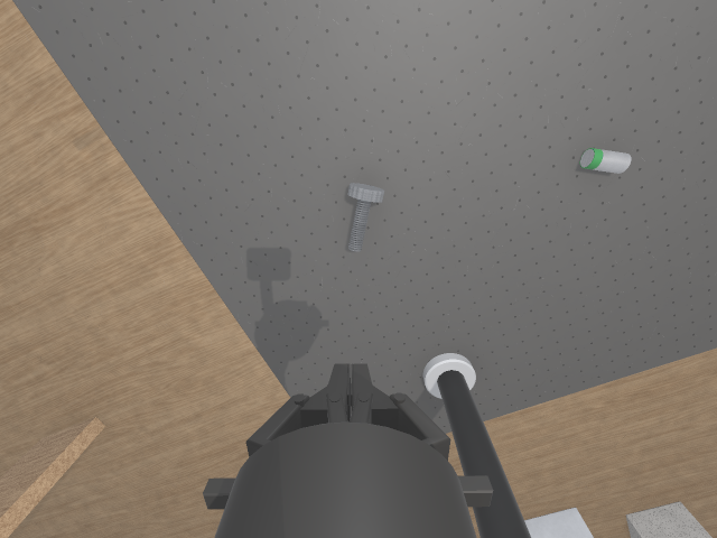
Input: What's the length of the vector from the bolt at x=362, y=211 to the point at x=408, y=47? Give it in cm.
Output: 20.4
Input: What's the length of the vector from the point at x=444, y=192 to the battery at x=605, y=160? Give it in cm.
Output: 20.5
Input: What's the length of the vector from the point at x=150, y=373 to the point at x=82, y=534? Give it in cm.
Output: 133.0
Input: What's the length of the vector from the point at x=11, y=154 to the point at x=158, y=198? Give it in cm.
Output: 105.1
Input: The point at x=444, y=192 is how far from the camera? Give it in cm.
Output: 45.4
